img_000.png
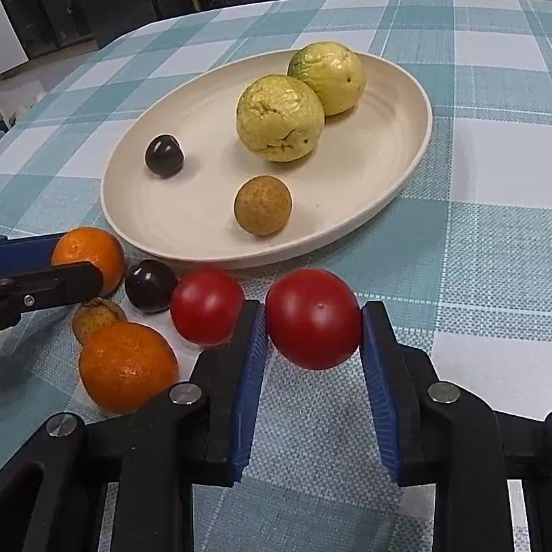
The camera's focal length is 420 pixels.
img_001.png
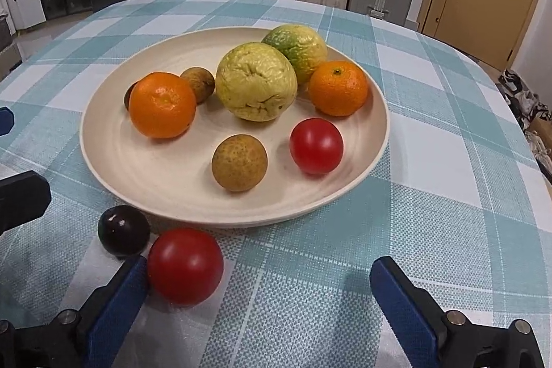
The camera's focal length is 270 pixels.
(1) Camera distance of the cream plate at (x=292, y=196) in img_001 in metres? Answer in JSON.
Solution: {"estimate_m": 0.140}
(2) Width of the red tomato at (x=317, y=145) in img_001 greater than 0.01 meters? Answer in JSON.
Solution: {"estimate": true}
